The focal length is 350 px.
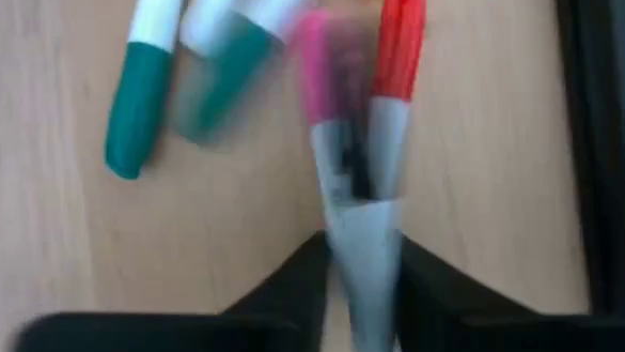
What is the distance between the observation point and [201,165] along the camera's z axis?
102 millimetres

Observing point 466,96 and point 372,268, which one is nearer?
point 372,268

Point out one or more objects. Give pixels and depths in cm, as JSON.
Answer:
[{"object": "grey-barrelled marker", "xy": [362, 229], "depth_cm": 8.4}]

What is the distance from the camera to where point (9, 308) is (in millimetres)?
97

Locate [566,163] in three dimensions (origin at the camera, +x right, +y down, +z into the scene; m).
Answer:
(0.080, -0.004, 0.106)

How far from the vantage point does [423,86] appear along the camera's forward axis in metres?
0.106

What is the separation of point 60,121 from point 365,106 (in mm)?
88

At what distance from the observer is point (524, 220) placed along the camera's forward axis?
0.345ft

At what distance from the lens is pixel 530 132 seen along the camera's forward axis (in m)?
0.107

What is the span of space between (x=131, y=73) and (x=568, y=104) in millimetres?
130

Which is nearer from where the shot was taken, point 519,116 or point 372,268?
point 372,268

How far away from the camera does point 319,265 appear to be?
7.9 centimetres

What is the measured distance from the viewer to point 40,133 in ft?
0.329

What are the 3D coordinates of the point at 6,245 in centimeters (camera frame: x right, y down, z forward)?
(-8.7, 2.0, 9.8)

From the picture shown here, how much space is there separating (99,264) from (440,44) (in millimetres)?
121

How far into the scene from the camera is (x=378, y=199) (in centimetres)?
9.0
